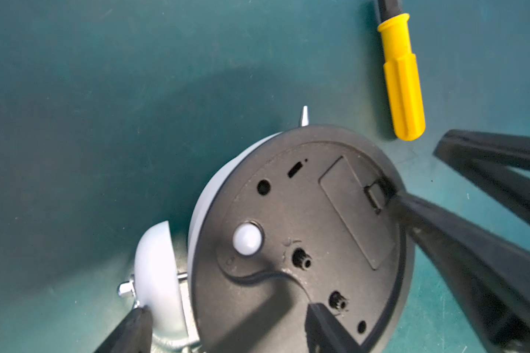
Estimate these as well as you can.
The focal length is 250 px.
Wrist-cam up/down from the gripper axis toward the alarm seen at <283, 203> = up
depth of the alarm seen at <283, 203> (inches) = 4
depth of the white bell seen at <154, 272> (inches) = 4
